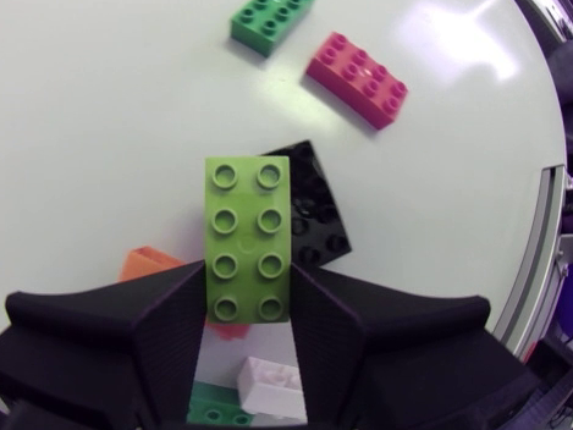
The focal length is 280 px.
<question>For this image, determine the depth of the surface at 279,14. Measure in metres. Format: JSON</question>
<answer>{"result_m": 0.137}</answer>
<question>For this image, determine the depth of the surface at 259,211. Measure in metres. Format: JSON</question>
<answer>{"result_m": 0.101}</answer>
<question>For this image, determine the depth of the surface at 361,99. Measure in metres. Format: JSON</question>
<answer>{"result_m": 0.155}</answer>
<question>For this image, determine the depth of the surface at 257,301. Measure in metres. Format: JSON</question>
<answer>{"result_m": 0.103}</answer>
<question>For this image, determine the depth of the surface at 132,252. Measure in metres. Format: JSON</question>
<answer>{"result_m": 0.109}</answer>
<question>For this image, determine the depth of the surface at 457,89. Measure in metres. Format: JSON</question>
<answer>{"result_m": 0.197}</answer>
